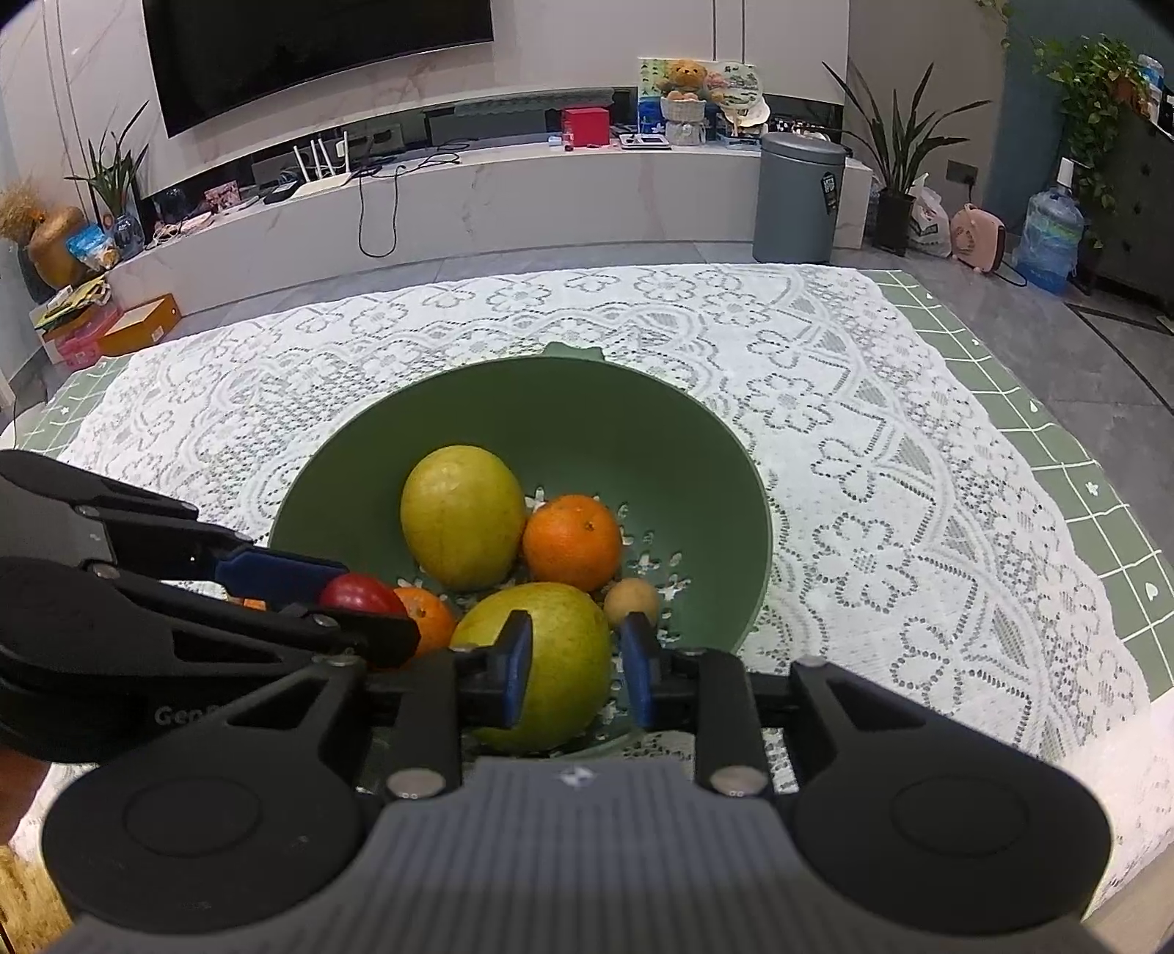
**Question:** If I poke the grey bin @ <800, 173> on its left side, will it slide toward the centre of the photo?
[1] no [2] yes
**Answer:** 1

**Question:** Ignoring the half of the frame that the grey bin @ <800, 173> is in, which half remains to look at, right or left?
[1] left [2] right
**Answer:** 1

